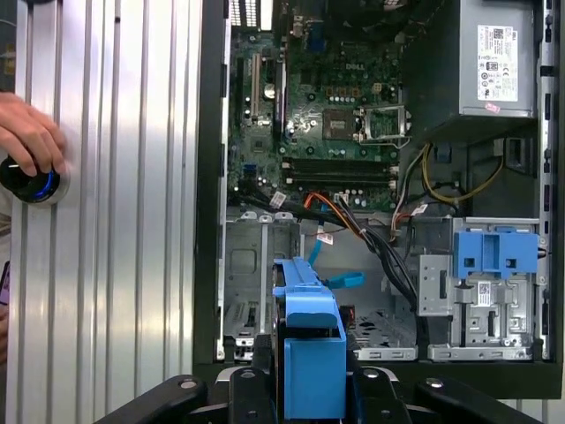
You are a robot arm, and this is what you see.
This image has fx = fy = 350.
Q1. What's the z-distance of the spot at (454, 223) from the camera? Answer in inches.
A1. 13.7 in

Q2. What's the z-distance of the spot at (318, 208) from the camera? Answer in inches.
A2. 18.1 in

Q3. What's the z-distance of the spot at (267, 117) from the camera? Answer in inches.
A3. 19.0 in

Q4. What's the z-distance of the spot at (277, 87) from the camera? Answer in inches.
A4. 16.4 in

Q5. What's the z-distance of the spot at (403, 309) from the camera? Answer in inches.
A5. 18.5 in

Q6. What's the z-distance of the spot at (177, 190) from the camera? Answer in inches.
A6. 19.5 in

